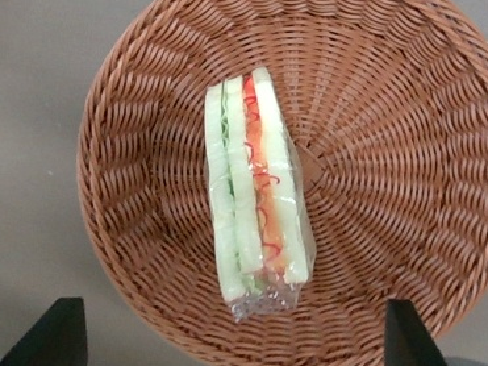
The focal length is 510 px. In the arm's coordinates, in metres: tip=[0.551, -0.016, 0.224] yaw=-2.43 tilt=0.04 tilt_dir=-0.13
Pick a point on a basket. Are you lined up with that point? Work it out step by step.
Basket: pixel (405, 124)
Spot straight below the gripper: (259, 207)
Offset right in the picture ≈ 0.100 m
Offset up in the picture ≈ 0.038 m
Picture right, in the arm's axes = (cos(yaw), sin(yaw)) = (cos(-2.43), sin(-2.43)) = (-0.757, -0.653)
Picture up, in the arm's axes = (-sin(yaw), cos(yaw)) = (0.653, -0.757)
Move = offset right · picture right + offset up · picture up = 0.100 · (-0.757, -0.653) + 0.038 · (0.653, -0.757) = (-0.051, -0.094) m
Goal = tip + move = (0.551, -0.016) + (-0.051, -0.094) = (0.500, -0.110) m
Distance to move = √((-0.051)² + (-0.094)²) = 0.107 m
Lined up (within 0.02 m)? 0.107 ≥ 0.02, so no
